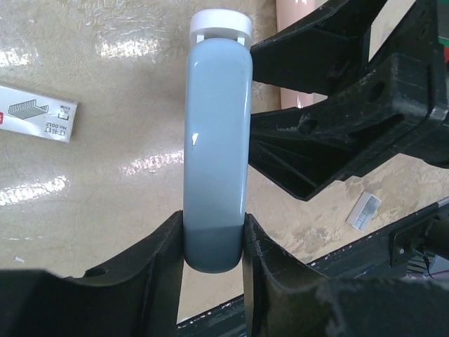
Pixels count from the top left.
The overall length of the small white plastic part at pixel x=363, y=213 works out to 0.054 m.
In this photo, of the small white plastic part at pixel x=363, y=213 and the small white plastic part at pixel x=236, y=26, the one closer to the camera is the small white plastic part at pixel x=236, y=26.
